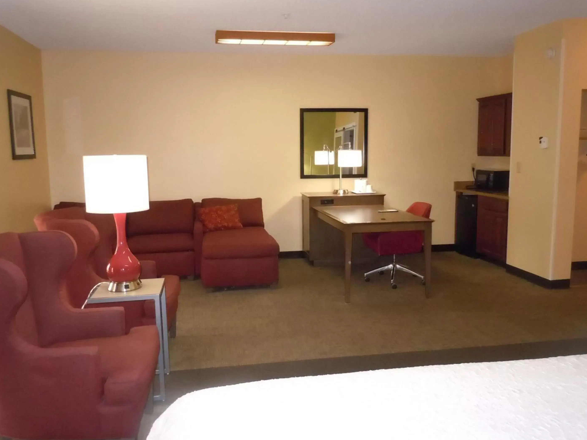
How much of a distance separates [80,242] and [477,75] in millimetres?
5642

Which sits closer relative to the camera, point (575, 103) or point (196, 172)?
point (575, 103)

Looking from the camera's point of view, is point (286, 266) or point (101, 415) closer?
point (101, 415)

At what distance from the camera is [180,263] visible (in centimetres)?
539

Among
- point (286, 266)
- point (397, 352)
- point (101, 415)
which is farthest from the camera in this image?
point (286, 266)

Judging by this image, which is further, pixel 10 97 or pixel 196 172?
pixel 196 172

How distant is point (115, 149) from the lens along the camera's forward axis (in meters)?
5.98

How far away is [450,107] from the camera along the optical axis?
6551 mm

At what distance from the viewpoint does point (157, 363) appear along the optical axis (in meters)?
2.64

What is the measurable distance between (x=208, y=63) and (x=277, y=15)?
1.88m

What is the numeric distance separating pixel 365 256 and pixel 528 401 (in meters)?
4.60

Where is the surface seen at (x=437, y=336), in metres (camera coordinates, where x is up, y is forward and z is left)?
(-0.91, 3.78, -1.13)

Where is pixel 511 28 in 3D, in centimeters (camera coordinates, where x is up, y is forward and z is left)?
(199, 499, -226)

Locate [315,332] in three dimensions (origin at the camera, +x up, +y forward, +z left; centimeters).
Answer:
(-91, 388, -17)

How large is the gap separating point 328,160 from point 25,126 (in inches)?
140

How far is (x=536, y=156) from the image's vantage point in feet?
16.5

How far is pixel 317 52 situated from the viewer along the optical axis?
6.02 metres

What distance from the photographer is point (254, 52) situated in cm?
597

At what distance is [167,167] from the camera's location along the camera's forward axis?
608cm

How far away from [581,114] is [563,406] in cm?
483

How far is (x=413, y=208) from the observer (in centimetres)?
532

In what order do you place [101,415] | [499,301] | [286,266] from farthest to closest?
[286,266]
[499,301]
[101,415]

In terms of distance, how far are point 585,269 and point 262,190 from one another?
4006 mm
